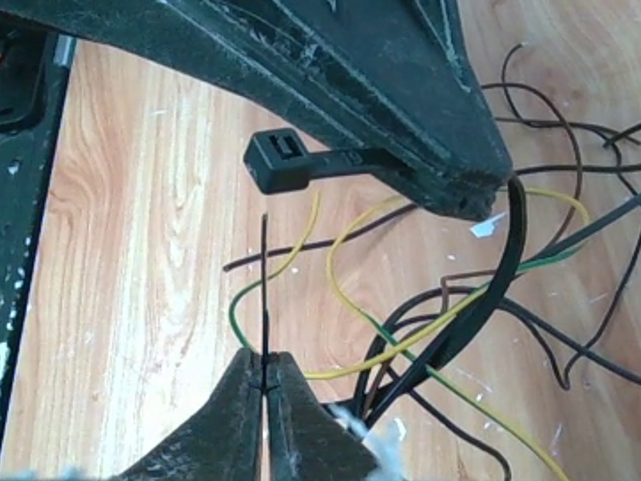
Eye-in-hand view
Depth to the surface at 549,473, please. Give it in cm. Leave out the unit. 25.1
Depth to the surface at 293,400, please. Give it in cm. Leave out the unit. 11.0
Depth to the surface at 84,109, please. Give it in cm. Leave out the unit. 40.9
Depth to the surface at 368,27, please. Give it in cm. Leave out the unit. 11.8
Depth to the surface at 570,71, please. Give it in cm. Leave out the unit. 34.8
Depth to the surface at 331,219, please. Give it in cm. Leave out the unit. 33.0
